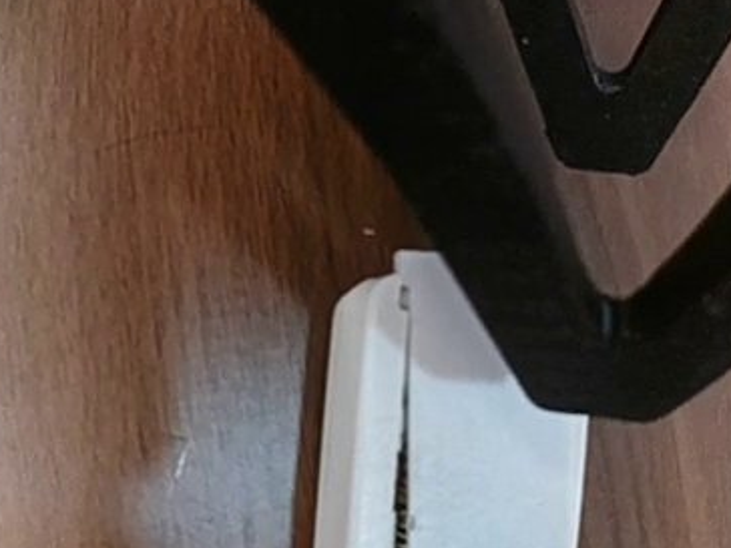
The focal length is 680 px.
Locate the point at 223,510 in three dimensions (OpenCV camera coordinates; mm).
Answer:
(-22, 35, 97)

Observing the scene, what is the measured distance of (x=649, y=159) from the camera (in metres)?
0.10

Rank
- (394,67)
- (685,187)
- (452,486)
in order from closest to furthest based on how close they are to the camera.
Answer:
(394,67), (452,486), (685,187)

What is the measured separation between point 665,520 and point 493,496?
5.7 cm

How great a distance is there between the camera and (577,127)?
0.10 metres

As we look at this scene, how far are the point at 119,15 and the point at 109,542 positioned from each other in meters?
0.08

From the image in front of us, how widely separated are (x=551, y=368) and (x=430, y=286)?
28mm

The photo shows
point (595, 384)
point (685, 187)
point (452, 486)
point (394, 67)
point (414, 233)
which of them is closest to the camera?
point (394, 67)

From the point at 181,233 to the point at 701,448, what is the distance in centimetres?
10.7

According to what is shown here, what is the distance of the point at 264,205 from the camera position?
0.10 metres

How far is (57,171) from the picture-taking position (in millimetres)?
97

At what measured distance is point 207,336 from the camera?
3.93 inches

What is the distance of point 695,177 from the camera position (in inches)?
5.24

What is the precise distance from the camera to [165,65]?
104 mm

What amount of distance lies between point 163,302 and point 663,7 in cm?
8.5

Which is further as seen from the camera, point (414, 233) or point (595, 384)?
point (414, 233)

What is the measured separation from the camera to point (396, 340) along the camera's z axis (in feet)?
0.28

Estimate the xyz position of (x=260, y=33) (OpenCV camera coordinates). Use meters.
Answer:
(-0.018, -0.041, 0.110)

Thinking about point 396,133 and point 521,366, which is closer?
point 396,133

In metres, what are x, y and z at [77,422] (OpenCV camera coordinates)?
(-0.042, 0.021, 0.092)

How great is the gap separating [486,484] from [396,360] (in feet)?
0.07

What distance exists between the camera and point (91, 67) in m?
0.10

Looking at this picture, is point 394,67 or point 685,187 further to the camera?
point 685,187
